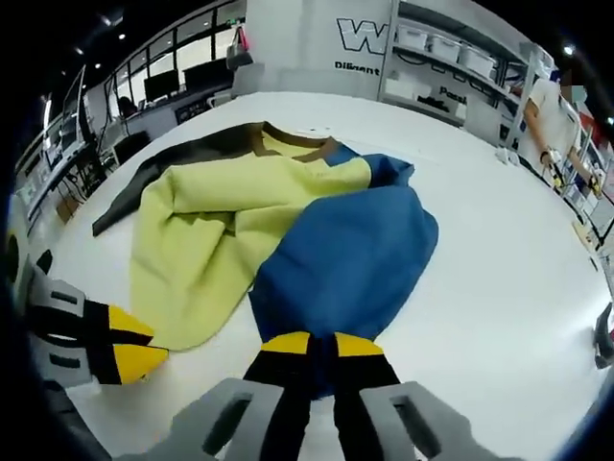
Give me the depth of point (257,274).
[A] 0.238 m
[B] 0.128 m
[B]
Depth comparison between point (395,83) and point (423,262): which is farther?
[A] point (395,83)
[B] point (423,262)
[A]
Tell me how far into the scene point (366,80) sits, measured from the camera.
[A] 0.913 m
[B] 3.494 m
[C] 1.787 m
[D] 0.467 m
[C]
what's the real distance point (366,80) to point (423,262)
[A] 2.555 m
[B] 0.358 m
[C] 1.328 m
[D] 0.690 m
[A]
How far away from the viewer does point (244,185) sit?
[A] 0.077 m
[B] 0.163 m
[B]
